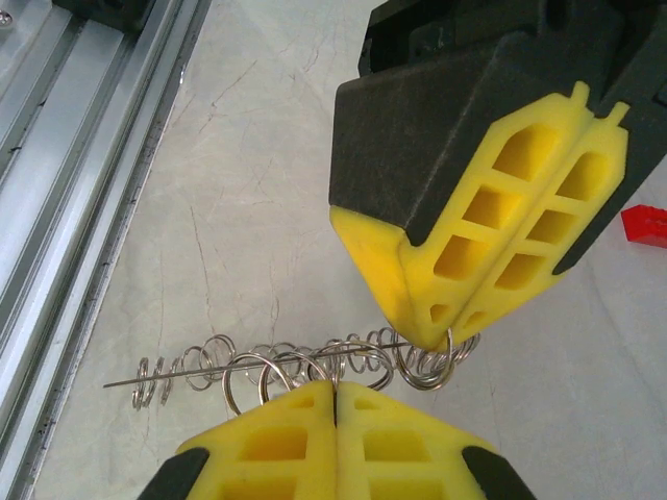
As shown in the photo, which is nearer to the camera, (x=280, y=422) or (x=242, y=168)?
(x=280, y=422)

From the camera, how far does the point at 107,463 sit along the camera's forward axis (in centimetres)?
19.1

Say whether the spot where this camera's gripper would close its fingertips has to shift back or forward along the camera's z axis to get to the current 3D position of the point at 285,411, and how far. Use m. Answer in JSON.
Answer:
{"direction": "back", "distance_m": 0.017}

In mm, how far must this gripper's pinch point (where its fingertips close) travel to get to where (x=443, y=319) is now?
32

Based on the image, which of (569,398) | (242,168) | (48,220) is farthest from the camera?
(569,398)

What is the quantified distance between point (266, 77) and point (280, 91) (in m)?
0.014

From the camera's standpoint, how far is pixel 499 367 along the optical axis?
0.958 feet

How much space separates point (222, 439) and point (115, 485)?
0.167m

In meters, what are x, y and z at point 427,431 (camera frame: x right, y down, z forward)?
(0.017, 0.031, 0.069)

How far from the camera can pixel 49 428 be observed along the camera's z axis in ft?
0.617

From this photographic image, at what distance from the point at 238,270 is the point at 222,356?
0.050 meters

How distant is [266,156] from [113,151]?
91 mm

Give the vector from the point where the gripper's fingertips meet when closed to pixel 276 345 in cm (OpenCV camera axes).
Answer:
(-3.1, 1.9, 14.2)

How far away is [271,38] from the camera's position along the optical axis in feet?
0.996

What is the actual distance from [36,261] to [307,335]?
148 mm

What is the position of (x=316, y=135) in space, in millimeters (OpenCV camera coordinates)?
(-9, -82, 292)

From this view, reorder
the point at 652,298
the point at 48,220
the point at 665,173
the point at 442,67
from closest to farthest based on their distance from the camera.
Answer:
the point at 442,67 → the point at 48,220 → the point at 652,298 → the point at 665,173

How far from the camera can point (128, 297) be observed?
8.49 inches

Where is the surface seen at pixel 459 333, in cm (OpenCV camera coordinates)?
(3.2, 2.0, 9.9)

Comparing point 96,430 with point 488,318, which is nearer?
point 488,318

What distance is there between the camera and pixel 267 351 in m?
0.234

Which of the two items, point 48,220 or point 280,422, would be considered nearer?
point 280,422

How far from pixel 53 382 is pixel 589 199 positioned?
0.746ft

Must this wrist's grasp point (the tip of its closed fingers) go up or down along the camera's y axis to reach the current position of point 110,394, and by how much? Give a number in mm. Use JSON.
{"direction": "down", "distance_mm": 35}

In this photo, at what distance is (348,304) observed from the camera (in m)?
0.262

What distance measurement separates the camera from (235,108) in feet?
0.898

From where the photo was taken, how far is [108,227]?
22.3cm
